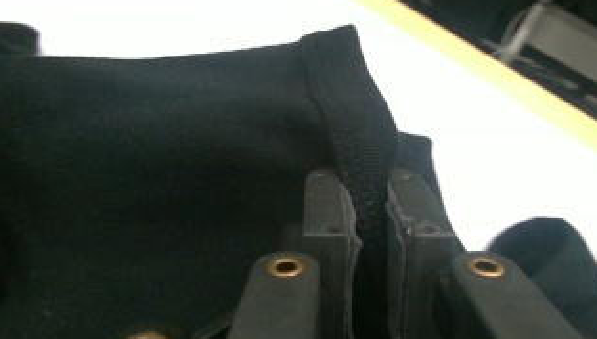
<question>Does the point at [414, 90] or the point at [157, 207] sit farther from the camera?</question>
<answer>point at [414, 90]</answer>
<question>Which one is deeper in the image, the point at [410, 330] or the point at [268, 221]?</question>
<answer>point at [268, 221]</answer>
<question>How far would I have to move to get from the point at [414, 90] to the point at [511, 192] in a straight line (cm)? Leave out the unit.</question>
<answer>9.9</answer>
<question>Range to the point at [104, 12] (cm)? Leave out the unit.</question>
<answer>27.6</answer>
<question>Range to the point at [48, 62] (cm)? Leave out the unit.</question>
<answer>18.3</answer>
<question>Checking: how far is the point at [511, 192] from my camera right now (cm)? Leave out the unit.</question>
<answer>24.6</answer>
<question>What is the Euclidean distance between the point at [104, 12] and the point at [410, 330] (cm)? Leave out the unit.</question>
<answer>27.7</answer>
